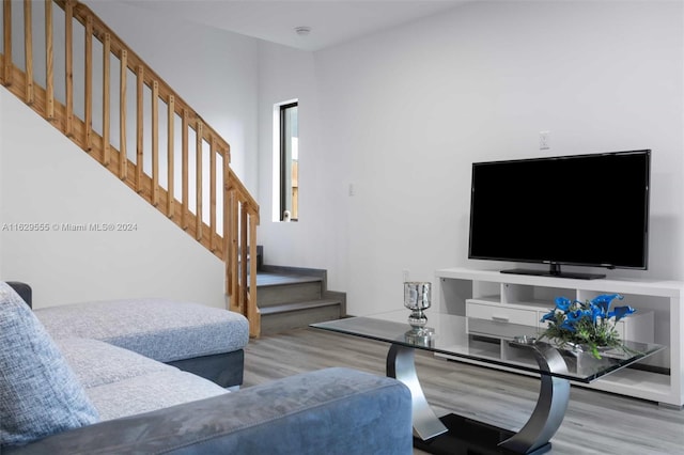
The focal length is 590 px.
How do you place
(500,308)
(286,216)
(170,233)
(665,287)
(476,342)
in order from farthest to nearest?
1. (286,216)
2. (170,233)
3. (500,308)
4. (665,287)
5. (476,342)

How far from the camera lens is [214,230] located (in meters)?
4.84

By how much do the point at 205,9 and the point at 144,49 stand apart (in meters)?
1.52

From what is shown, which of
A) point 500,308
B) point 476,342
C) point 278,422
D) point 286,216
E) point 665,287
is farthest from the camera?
point 286,216

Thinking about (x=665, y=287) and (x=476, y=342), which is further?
(x=665, y=287)

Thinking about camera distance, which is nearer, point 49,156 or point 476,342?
point 476,342

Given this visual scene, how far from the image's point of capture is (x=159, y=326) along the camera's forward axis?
2.80 metres

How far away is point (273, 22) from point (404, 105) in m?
1.29

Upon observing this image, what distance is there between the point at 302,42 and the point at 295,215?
1.87 m

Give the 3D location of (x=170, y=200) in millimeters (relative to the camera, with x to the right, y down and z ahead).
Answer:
(-1334, -212, 4609)

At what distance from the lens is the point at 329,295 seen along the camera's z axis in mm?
5750

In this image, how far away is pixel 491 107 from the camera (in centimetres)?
443

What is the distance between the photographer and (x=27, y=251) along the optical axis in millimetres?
3885

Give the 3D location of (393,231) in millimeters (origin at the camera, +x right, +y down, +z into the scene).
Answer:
(452, 33, 5164)

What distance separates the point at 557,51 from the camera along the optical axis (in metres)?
4.05

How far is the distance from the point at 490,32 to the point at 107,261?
3279 mm

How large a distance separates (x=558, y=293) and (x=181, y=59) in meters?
4.39

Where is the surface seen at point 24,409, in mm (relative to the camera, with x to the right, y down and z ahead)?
(-574, 329, 1070)

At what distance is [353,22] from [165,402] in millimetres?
4079

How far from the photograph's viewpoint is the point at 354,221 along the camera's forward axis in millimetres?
5520

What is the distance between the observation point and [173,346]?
9.17 feet

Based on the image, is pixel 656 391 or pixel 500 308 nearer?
pixel 656 391

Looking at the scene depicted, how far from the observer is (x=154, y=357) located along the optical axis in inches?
108
